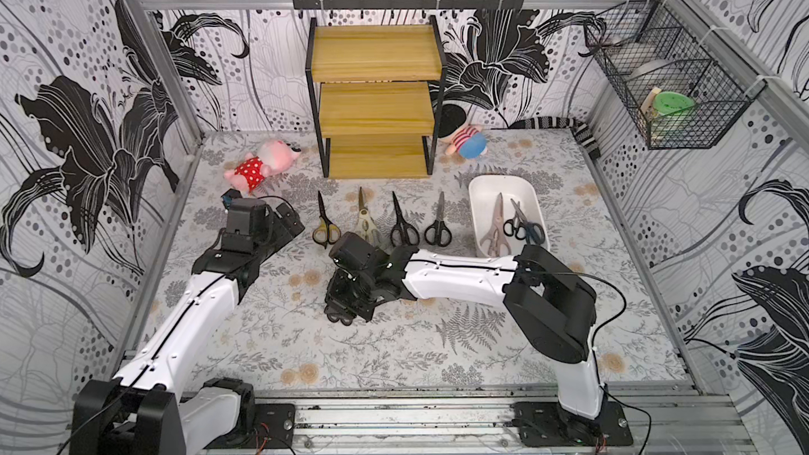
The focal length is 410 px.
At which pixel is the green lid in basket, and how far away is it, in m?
(665, 103), 0.810 m
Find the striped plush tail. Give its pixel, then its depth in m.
(580, 129), 1.234 m
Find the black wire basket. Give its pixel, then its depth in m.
(682, 85), 0.912 m
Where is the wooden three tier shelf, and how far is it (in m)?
(375, 88), 1.134 m
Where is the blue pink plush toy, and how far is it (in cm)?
(470, 143), 113.8 cm
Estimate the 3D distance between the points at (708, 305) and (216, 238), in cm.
95.6
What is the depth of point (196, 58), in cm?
107.4
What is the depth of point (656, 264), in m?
0.987
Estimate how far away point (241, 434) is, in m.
0.682
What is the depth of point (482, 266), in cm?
55.6
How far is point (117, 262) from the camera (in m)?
0.902
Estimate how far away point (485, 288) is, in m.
0.530
